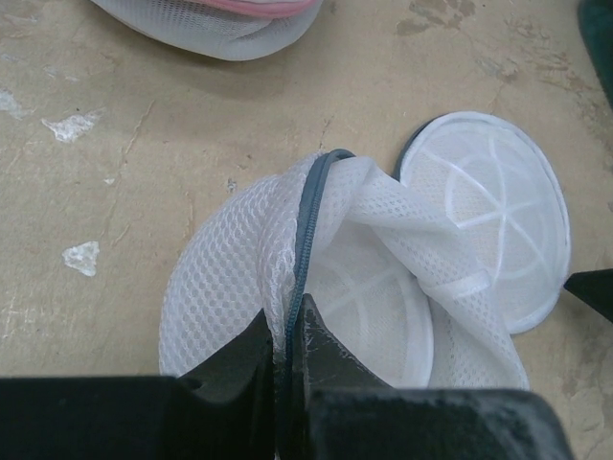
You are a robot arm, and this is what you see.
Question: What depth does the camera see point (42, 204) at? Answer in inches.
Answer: 8.0

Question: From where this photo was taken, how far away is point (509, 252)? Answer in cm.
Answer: 27.4

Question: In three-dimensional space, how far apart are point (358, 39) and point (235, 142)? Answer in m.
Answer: 0.126

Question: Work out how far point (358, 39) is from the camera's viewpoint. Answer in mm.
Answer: 294

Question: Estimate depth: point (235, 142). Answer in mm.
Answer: 245

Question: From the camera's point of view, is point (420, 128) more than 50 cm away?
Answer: no

